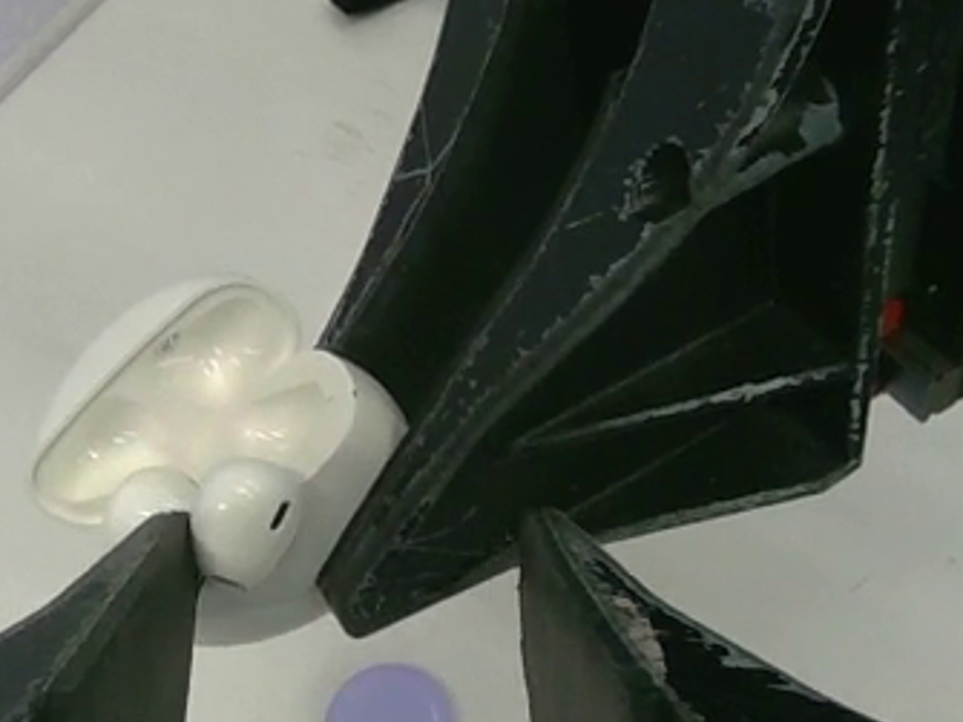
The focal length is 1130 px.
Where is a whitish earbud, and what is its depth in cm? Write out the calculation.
Location: (248, 507)
Endpoints: (227, 583), (262, 462)
Size in pixels = sqrt((262 - 227)^2 + (583 - 462)^2) = 126 px
Physical size: about 1.7 cm
Distance from the camera = focal length * physical size / size in pixels = 1130 * 1.7 / 126 = 15.2 cm
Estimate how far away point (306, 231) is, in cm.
58.2
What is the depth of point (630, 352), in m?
0.150
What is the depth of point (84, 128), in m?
0.671
